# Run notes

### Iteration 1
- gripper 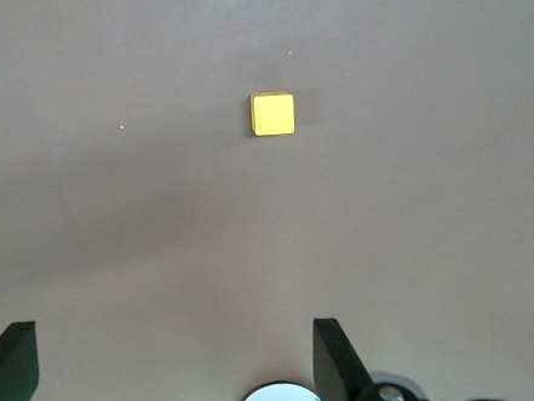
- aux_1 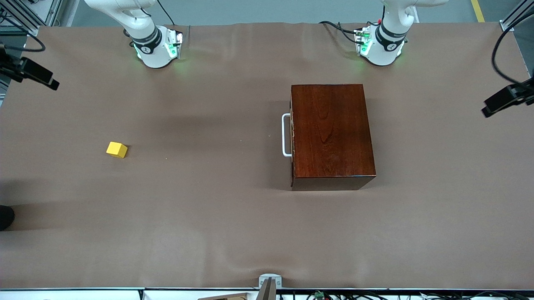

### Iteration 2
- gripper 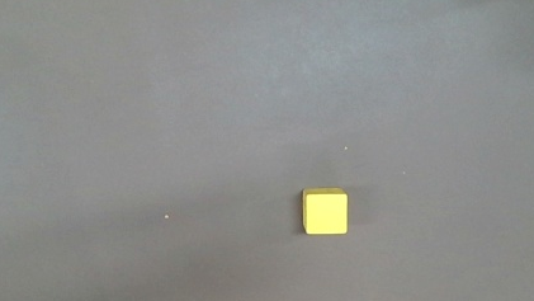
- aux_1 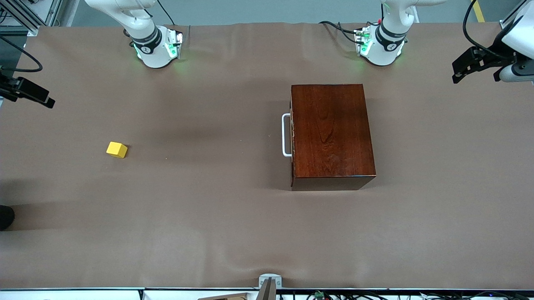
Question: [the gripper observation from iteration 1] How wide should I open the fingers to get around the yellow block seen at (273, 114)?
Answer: Around 5.6 centimeters

